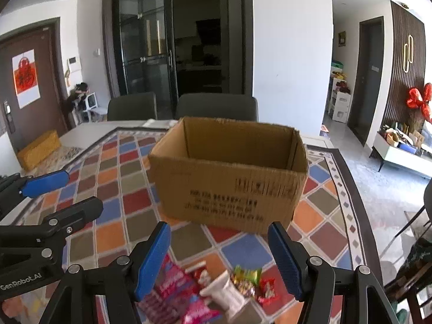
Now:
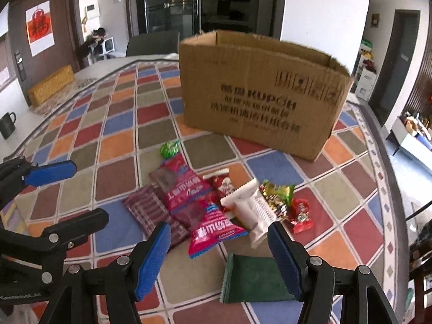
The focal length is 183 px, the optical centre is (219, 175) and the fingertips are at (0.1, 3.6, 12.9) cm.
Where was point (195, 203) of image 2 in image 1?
[181, 296]
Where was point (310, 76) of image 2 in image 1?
[265, 180]
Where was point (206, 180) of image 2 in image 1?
[188, 273]
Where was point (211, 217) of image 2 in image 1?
[193, 306]
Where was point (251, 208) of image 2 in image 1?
[223, 297]
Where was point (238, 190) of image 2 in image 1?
[212, 283]
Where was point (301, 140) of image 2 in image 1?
[267, 225]
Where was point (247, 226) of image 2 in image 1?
[222, 308]
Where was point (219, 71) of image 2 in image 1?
[185, 180]
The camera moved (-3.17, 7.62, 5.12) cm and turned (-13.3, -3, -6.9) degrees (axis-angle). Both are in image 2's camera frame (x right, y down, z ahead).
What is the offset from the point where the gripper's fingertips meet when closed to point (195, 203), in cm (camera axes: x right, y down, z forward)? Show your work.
Match in image 1: (181, 296)
Lens distortion: too large to triangulate
Estimated depth ~ 19.2 cm
Right of the camera ~ -2.5 cm
Down from the camera ~ 3.1 cm
From the fingertips = (right, down, depth) - fingertips = (-2.5, 3.1, 19.2) - (0.1, 3.6, 12.9) = (-2.6, -0.5, 6.3) cm
Would closing now pinch that exact spot? no
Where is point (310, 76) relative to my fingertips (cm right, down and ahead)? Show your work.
Match in image 1: (265, 180)
Lens distortion: too large to triangulate
Estimated depth ~ 16.9 cm
Right of the camera ~ 10.5 cm
Down from the camera ~ -11.3 cm
From the fingertips = (right, down, depth) - fingertips = (10.5, -11.3, 16.9) - (0.1, 3.6, 12.9) = (10.4, -14.9, 4.0) cm
Would closing now pinch that exact spot? no
